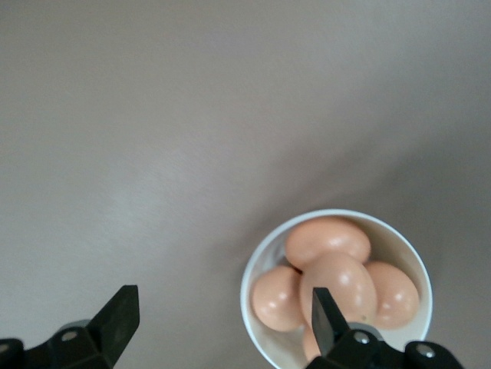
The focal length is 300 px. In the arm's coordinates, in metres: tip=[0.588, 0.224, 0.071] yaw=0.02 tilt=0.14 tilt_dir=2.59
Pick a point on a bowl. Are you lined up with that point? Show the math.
Bowl: pixel (400, 257)
Going straight down, the gripper lands at: (244, 256)
Error right in the picture ≈ 0.108 m
Error up in the picture ≈ 0.009 m
Picture right, in the arm's axes = (cos(yaw), sin(yaw)) = (cos(0.02), sin(0.02)) = (1.000, 0.020)
Picture up, in the arm's axes = (-sin(yaw), cos(yaw)) = (-0.020, 1.000)
Move = error right · picture right + error up · picture up = 0.108 · (1.000, 0.020) + 0.009 · (-0.020, 1.000) = (0.108, 0.011) m
Goal = tip + move = (0.588, 0.224) + (0.108, 0.011) = (0.696, 0.235) m
Distance to move = √(0.108² + 0.011²) = 0.109 m
Lined up (within 0.02 m)? 0.109 ≥ 0.02, so no
